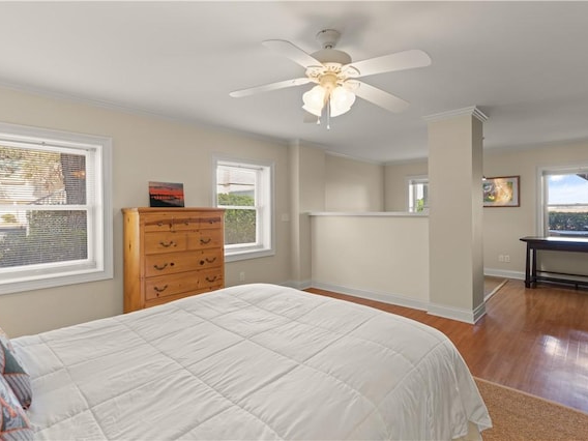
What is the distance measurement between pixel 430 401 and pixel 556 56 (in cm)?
254

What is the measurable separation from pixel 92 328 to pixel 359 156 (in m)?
5.76

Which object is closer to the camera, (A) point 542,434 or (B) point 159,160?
(A) point 542,434

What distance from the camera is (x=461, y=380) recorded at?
1.44 meters

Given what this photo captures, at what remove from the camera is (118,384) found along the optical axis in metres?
1.11

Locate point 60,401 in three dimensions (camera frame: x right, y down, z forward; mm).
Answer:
(-753, 584, 1040)

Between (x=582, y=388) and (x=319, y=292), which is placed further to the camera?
(x=319, y=292)

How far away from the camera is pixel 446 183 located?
357 cm

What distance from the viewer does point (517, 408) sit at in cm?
199

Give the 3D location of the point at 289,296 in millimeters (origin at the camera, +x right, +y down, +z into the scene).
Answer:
(-29, 499, 2064)

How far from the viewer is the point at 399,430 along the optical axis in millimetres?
1011

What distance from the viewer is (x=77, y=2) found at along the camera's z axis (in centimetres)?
170

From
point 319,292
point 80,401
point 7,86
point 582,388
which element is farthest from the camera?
point 319,292

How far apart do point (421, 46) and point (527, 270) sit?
4.45m

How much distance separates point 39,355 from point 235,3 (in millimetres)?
1908

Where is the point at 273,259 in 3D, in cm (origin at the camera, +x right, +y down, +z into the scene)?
(-31, 60, 486)

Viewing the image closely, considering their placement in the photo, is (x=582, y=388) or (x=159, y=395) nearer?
(x=159, y=395)

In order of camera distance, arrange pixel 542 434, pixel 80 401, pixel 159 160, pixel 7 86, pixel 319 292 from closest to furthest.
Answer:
pixel 80 401 → pixel 542 434 → pixel 7 86 → pixel 159 160 → pixel 319 292

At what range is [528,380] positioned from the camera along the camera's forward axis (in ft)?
7.57

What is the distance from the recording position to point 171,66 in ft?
8.02

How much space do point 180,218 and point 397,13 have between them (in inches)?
104

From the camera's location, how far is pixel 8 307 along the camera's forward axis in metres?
2.77

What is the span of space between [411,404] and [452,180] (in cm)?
300
